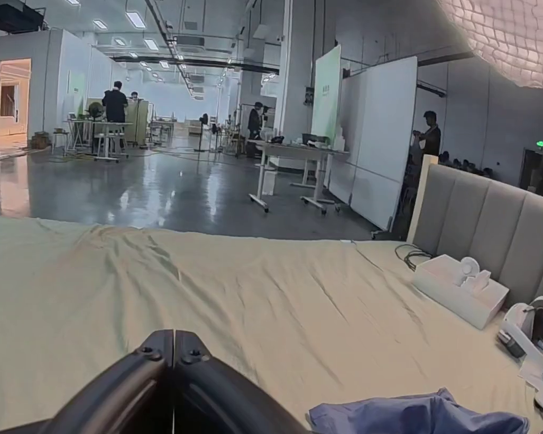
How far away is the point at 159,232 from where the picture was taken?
0.963 metres

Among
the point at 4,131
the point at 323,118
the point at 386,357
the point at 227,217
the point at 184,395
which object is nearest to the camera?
the point at 184,395

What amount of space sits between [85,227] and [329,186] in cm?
407.2

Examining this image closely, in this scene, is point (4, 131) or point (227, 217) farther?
point (4, 131)

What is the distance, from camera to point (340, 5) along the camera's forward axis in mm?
5836

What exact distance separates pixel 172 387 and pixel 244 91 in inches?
285.76

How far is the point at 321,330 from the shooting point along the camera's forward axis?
61.4 cm

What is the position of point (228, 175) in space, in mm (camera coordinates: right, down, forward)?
(-699, -685, 4924)

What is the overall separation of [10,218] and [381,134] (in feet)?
11.076

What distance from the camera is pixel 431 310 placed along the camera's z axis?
75.6 cm

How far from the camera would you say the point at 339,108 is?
3.912 m

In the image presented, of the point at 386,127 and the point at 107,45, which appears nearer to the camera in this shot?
the point at 386,127

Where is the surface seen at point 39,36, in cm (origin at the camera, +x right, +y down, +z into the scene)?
(-508.3, -430.2, 459.9)

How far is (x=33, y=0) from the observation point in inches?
159.95

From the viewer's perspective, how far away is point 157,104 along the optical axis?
6.259m

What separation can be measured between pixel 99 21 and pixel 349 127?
21.959ft

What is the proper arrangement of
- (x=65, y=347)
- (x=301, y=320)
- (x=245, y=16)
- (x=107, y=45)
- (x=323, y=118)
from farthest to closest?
(x=245, y=16) > (x=107, y=45) > (x=323, y=118) > (x=301, y=320) > (x=65, y=347)

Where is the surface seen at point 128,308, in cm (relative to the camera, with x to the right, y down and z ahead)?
(-27.9, 19.2, 53.9)

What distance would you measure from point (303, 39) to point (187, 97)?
2.951 m

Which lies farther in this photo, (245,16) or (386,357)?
(245,16)

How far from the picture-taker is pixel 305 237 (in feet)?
8.850

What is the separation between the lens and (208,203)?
3.281 metres

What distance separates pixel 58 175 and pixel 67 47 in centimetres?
407.2
